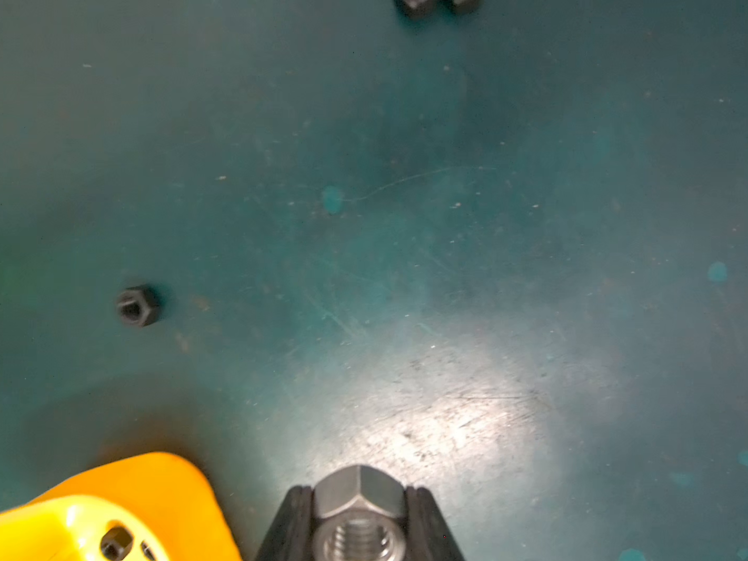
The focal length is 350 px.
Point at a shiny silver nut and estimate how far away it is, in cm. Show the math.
Position in the image: (359, 488)
Edge pixels: (313, 492), (404, 492)
Apparent size = 404 - 313 = 91 px
Actual size: about 2.2 cm
Depth = focal length * actual size / apparent size = 350 * 2.2 / 91 = 8.5 cm
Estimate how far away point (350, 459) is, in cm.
24.1
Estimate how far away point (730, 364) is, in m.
0.191
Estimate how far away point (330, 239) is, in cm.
21.8
